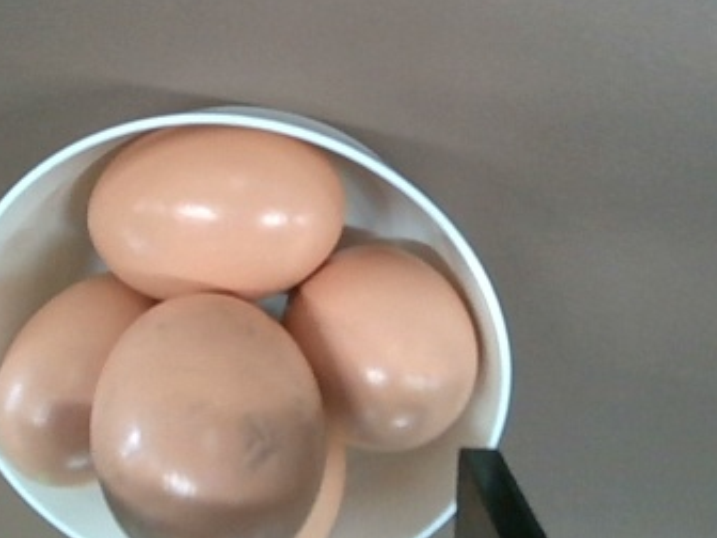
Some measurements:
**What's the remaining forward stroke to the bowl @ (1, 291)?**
2.5 centimeters

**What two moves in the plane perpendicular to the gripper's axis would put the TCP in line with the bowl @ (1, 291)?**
5.2 centimeters to the left and 2.9 centimeters up

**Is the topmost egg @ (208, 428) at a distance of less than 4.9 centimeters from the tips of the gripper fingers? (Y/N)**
Y

